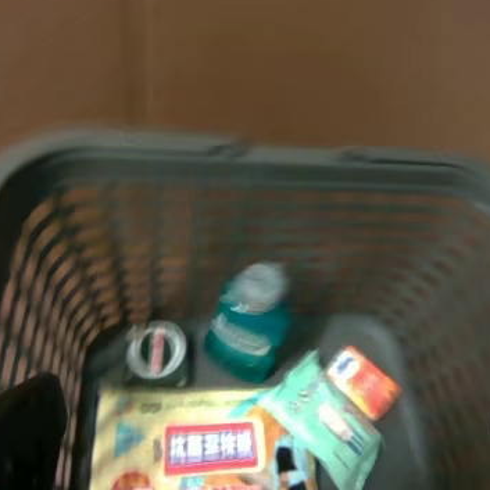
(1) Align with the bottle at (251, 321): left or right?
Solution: Left.
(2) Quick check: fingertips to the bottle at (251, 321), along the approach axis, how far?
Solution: 281 mm.
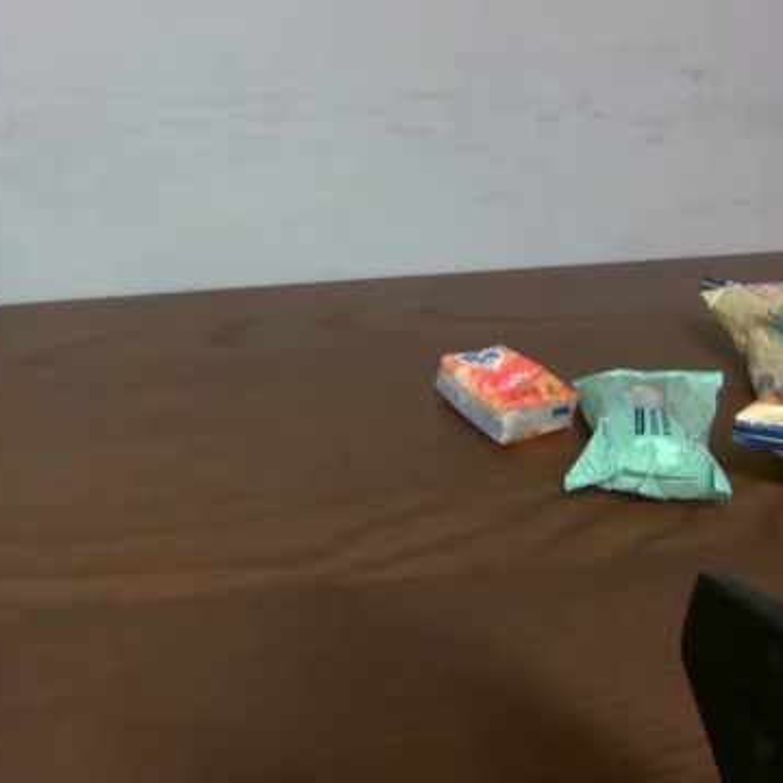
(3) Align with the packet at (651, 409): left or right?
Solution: Right.
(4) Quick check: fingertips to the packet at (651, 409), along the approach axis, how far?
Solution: 271 mm.
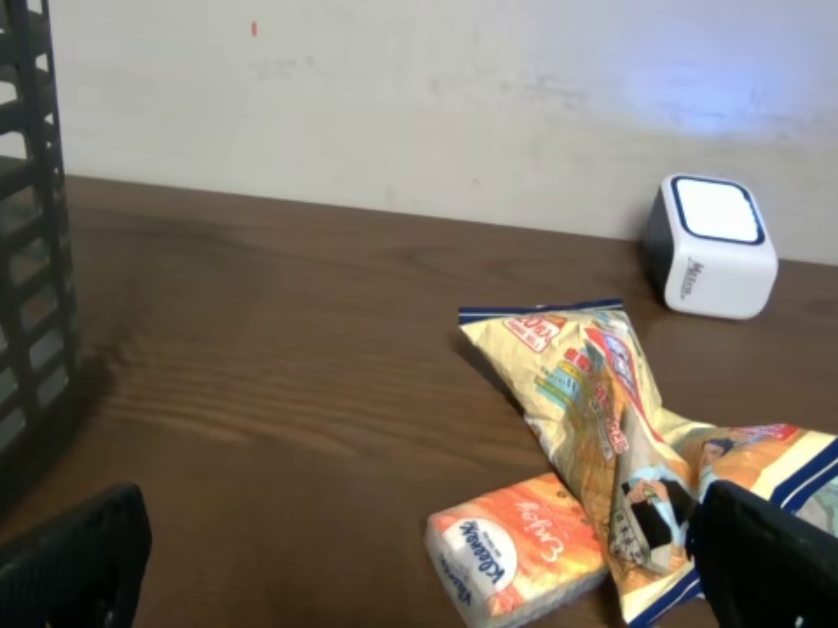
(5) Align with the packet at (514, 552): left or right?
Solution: Right.
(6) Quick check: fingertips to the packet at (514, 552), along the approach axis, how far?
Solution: 100 mm.
